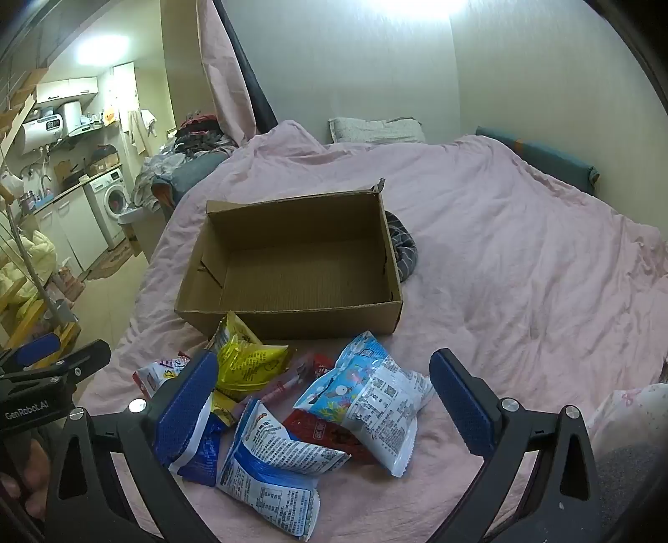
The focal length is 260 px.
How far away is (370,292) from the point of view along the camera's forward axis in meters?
0.378

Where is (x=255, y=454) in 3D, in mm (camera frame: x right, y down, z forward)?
(-55, 144, 169)

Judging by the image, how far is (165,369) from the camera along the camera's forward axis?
23.8 cm

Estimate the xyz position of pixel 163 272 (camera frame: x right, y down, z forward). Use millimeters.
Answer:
(-349, -12, 483)

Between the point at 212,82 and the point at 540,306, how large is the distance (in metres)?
1.393

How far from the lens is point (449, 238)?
1.554ft

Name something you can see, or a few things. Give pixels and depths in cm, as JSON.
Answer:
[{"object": "pink bed cover", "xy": [521, 259], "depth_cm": 38.8}, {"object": "striped grey cloth", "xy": [403, 250], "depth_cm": 41.9}, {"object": "yellow packet", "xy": [246, 359], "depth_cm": 22.9}, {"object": "light blue packet", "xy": [368, 396], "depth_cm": 19.1}]

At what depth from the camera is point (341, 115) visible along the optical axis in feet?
4.857

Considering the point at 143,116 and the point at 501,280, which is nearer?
the point at 501,280

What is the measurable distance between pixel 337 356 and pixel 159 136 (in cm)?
360.9

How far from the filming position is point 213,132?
3.123 ft

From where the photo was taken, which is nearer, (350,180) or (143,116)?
(350,180)

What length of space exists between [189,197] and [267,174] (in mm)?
356

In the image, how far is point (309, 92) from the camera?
137.8cm

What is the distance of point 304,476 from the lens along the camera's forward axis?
0.537 ft

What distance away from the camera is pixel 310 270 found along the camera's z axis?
0.417m

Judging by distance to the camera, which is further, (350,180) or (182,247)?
(350,180)

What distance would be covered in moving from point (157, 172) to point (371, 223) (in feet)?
2.926
